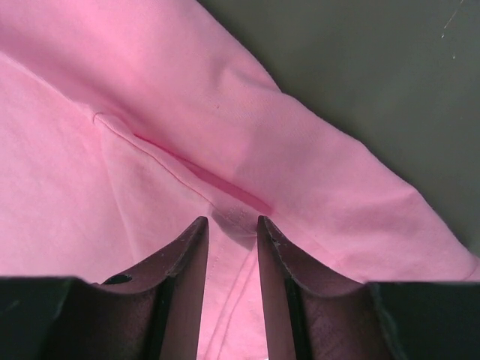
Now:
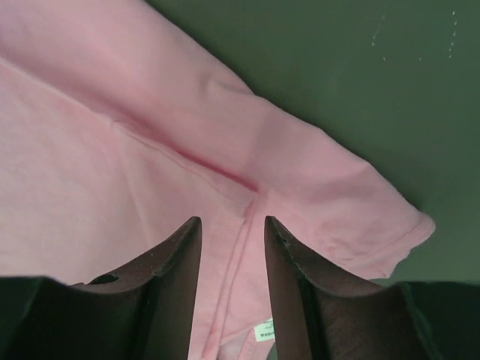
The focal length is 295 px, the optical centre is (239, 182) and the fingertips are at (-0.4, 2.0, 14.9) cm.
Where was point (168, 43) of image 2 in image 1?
[173, 14]
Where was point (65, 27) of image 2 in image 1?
out of view
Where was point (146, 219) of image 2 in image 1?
[134, 233]
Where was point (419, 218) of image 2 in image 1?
[473, 266]
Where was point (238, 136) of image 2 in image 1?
[255, 142]
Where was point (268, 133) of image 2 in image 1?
[293, 143]
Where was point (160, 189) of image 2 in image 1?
[152, 200]
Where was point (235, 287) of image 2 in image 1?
[235, 317]
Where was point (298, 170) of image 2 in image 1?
[327, 191]
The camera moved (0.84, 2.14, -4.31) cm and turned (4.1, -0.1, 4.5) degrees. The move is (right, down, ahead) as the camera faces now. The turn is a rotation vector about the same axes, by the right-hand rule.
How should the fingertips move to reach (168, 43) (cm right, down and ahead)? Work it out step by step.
Same point in image 1: (173, 14)
Lens distortion: small
Corrected for the turn = (173, 14) rotated by (-4.1, 0.1, -4.5) degrees = (164, 46)
Parallax in x = 164 − 168 = -4 px, too small to triangulate
Estimated depth ≈ 19.1 cm
Right of the camera = (x − centre x) × depth ÷ focal length = (168 − 239) × 19.1 ÷ 295 = -4.6 cm
Down from the camera = (y − centre y) × depth ÷ focal length = (43 − 182) × 19.1 ÷ 295 = -9.0 cm
From the fingertips = (right, down, depth) − fingertips = (-4.6, -9.0, 19.1) − (-0.4, 2.0, 14.9) = (-4.2, -11.0, 4.2) cm
Between the fingers? no
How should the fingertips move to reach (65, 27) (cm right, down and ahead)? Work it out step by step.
Same point in image 1: out of view, so can't triangulate
Estimated depth ≈ 19.2 cm
Right of the camera ≈ -11.5 cm
Down from the camera ≈ -10.3 cm
From the fingertips = (right, down, depth) − fingertips = (-11.5, -10.3, 19.2) − (-0.4, 2.0, 14.9) = (-11.1, -12.3, 4.3) cm
Between the fingers? no
